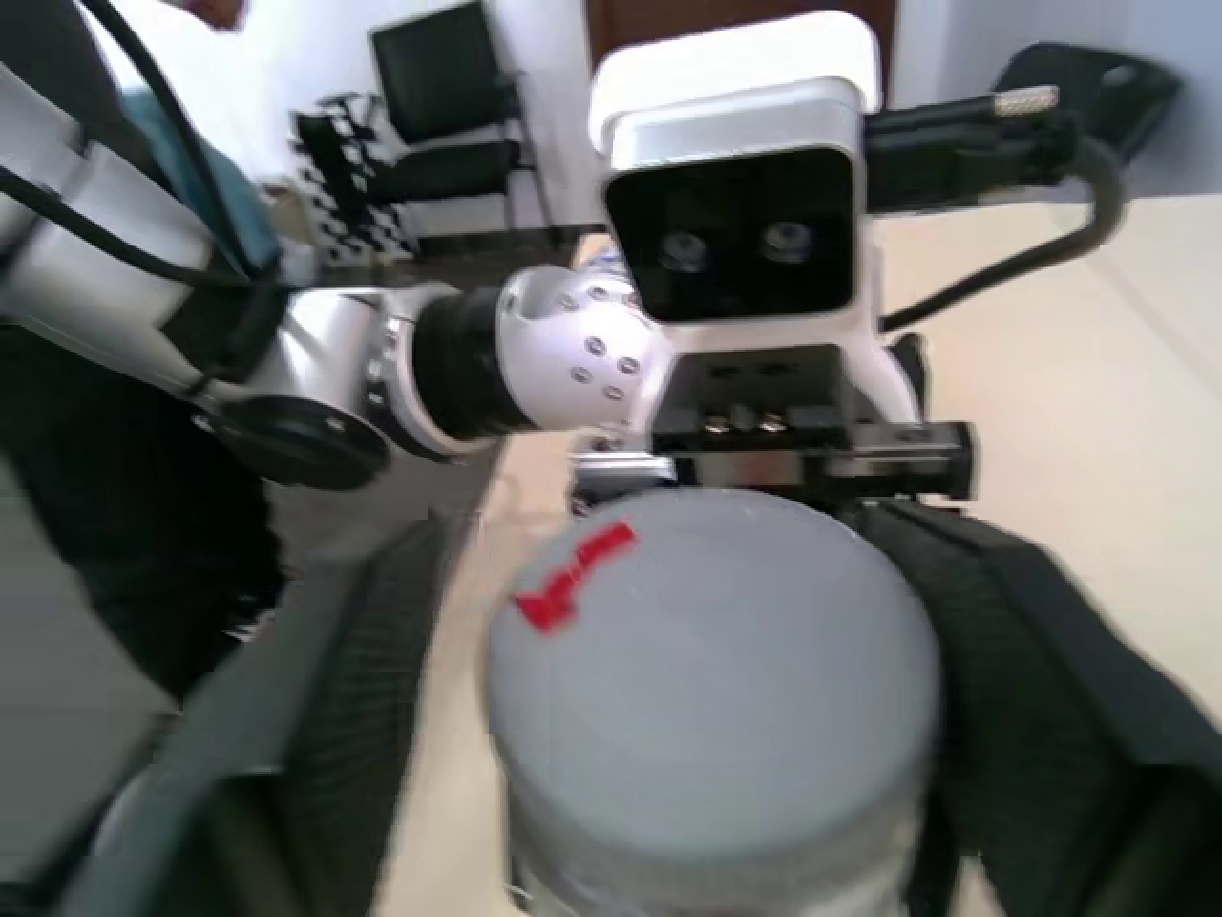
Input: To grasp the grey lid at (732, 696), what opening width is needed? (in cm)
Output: Maybe 4.5 centimeters.
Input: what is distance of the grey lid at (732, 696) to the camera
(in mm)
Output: It's roughly 72 millimeters from the lens.
